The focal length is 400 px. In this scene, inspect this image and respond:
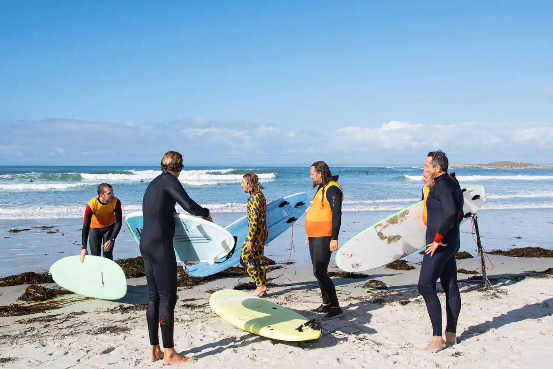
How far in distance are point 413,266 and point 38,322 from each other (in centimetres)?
555

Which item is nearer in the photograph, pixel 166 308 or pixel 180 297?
pixel 166 308

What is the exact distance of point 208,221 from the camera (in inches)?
134

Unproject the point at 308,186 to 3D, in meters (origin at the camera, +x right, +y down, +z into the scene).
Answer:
(2.19, 0.17, 27.38)

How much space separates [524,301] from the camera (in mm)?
4801

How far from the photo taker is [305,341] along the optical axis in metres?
3.54

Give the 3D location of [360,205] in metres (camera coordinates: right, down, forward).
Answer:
(3.48, 0.87, 16.42)

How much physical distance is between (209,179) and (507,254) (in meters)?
27.5

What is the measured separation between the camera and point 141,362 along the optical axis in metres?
3.15

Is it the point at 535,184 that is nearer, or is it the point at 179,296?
the point at 179,296

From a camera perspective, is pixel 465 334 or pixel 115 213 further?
pixel 115 213

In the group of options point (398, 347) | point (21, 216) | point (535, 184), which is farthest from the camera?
point (535, 184)

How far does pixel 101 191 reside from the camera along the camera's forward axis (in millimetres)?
4832

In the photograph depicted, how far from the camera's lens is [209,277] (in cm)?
610

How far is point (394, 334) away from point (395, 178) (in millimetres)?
36162

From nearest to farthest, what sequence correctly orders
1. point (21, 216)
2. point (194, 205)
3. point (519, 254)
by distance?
point (194, 205)
point (519, 254)
point (21, 216)

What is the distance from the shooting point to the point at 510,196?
779 inches

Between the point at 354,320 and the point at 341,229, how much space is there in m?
6.25

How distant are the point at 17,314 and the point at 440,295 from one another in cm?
499

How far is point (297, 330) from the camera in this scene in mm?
3502

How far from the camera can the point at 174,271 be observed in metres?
3.03

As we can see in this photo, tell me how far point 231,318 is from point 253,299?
1.92ft

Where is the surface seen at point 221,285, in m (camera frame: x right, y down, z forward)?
(-0.81, 1.46, 5.77)
